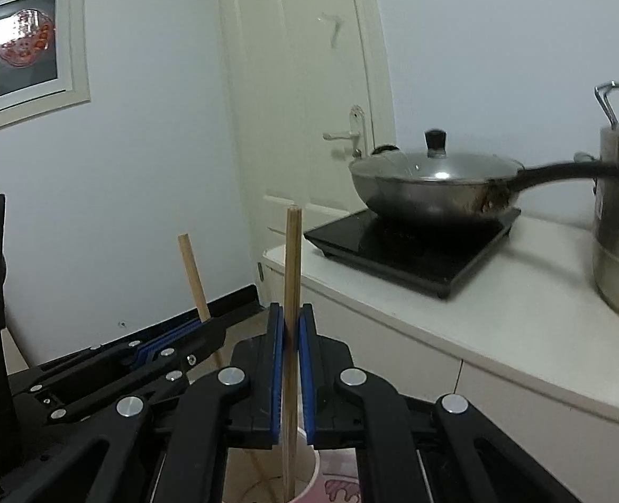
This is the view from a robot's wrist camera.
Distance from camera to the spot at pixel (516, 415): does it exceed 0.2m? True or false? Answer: true
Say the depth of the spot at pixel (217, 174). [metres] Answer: 1.538m
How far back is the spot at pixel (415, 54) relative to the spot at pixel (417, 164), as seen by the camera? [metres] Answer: 0.180m
